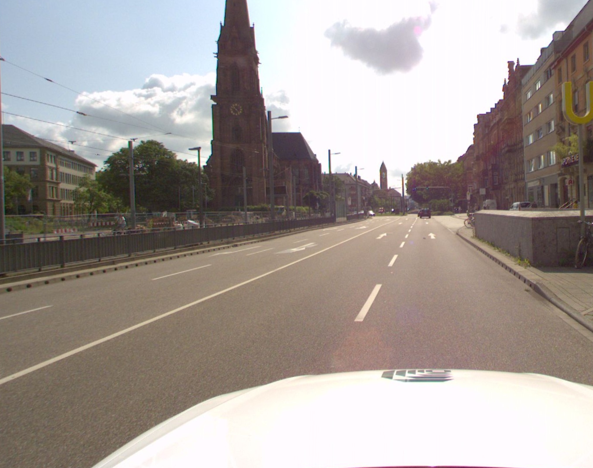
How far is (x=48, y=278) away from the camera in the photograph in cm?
1379

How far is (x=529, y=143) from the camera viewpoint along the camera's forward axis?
158 feet

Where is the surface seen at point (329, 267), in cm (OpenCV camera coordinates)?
(102, 90, 1196)

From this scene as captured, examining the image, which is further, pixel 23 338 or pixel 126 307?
pixel 126 307

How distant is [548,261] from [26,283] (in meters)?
13.0

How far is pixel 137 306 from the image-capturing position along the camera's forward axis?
8334mm

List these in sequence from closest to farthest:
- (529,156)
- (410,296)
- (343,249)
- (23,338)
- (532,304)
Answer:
1. (532,304)
2. (23,338)
3. (410,296)
4. (343,249)
5. (529,156)

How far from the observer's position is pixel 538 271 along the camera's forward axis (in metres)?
8.36

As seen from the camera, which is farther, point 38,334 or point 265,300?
point 265,300

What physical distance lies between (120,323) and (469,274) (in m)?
6.80

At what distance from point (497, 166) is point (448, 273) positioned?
215 feet

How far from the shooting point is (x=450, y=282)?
8.50m

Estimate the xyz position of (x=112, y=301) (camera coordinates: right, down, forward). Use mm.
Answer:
(-3229, 1221, 9290)

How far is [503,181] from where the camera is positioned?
6446 centimetres

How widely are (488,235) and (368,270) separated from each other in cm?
793

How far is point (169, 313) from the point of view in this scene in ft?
24.3

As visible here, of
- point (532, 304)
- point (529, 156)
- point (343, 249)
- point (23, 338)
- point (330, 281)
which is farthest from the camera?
point (529, 156)

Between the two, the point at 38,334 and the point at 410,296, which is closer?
the point at 38,334

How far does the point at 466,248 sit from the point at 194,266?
31.7 feet

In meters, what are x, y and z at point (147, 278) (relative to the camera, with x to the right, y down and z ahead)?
(-3.68, 1.13, 12.90)

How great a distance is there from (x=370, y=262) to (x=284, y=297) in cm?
524

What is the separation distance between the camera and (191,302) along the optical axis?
8.20 metres

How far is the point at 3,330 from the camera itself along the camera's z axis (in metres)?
7.55
